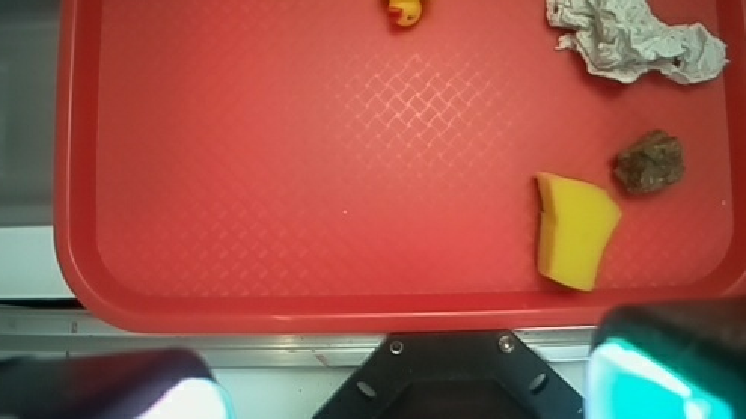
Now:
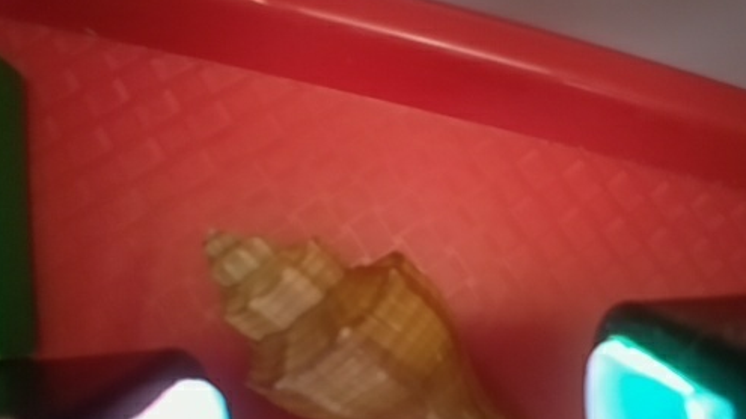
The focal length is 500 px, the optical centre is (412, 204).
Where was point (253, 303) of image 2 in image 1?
out of view
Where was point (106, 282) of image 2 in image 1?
out of view
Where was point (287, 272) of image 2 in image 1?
out of view
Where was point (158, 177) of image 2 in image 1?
out of view
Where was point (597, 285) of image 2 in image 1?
out of view
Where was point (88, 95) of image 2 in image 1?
out of view
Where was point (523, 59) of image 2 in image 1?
out of view
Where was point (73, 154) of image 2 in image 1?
out of view
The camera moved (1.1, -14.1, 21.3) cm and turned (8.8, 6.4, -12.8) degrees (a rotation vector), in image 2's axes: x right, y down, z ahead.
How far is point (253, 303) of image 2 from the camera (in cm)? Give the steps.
Same point in image 1: out of view, so can't triangulate
Depth ≈ 8.0 cm
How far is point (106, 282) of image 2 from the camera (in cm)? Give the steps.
Same point in image 1: out of view, so can't triangulate
Depth ≈ 9.3 cm
